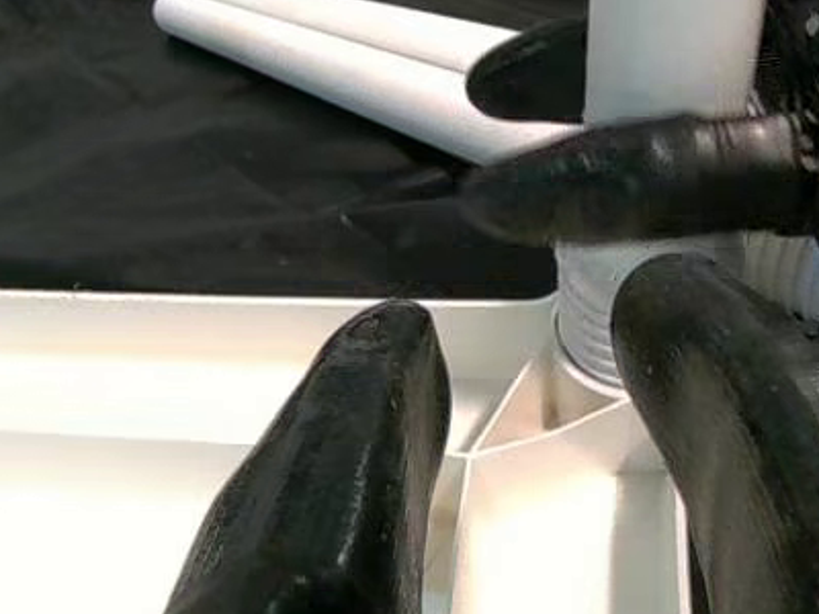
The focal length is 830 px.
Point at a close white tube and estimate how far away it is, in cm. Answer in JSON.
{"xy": [418, 101], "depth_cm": 32.3}
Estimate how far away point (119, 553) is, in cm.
20.9
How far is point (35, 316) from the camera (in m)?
0.241
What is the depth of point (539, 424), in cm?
21.9
